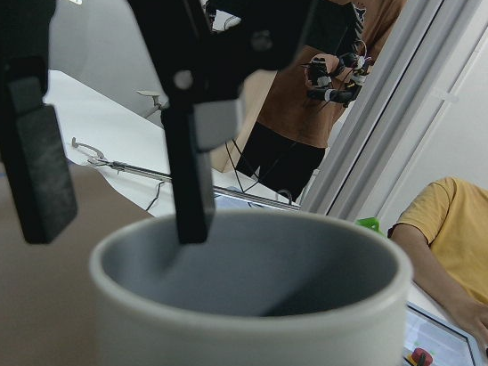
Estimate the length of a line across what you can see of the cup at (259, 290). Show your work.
Actual span ≈ 7.7 cm
Edge pixels: (97, 290), (407, 290)
Span in the image = 407 - 97 = 310 px
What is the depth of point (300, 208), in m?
0.488
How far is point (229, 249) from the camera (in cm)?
15.3
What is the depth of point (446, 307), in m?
0.933
